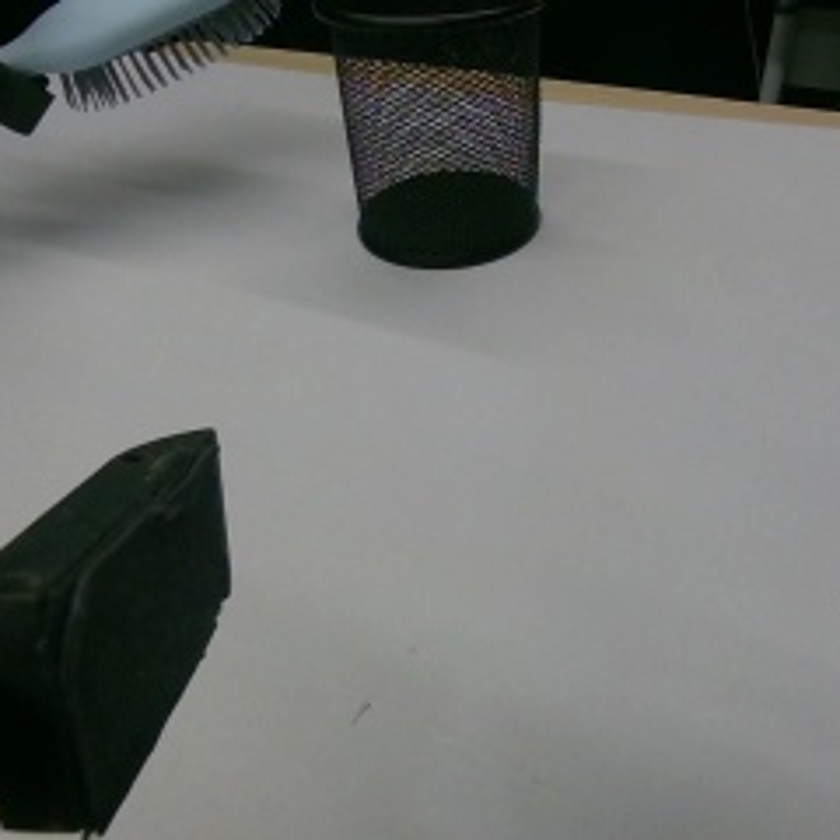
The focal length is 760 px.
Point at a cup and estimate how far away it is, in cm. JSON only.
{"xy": [435, 57], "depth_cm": 26.4}
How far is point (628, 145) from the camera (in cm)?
40.6
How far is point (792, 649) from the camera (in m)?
0.182
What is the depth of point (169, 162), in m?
0.427
